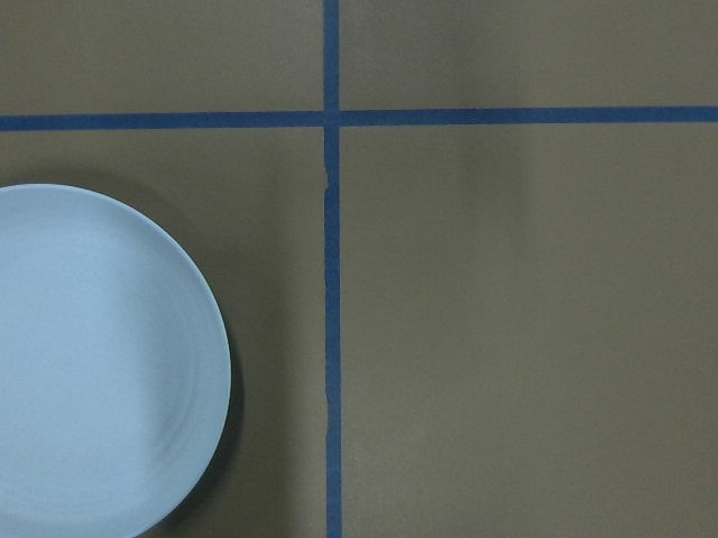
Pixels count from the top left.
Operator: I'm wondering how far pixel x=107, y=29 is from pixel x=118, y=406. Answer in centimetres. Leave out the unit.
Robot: 24.5
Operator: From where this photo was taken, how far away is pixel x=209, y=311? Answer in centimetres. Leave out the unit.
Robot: 32.3
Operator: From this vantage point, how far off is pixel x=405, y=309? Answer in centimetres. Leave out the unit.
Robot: 33.9
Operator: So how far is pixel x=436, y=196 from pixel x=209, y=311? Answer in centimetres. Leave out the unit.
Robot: 16.2
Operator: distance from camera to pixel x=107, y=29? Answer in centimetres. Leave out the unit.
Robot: 33.4
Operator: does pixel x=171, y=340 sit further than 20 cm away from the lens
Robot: yes
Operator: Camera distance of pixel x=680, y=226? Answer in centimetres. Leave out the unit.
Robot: 33.5
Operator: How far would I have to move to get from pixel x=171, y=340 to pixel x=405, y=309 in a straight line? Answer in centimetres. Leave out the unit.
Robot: 15.3
